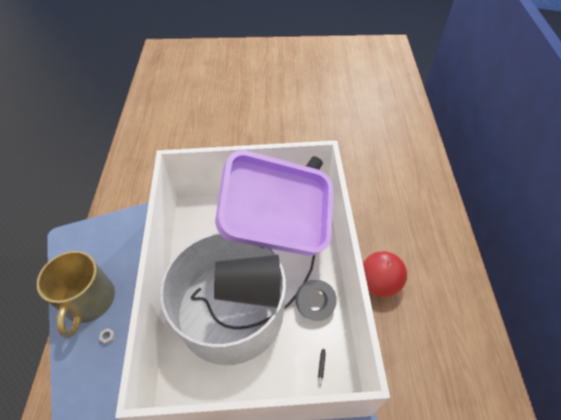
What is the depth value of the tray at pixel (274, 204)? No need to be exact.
~590 mm.
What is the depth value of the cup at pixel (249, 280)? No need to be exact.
~505 mm.
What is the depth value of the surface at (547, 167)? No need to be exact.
~663 mm.
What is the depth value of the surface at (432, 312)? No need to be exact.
~624 mm.
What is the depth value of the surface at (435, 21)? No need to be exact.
~2333 mm.
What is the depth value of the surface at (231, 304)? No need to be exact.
~628 mm.
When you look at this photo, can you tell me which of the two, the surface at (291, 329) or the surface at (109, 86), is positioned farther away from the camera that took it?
The surface at (109, 86).
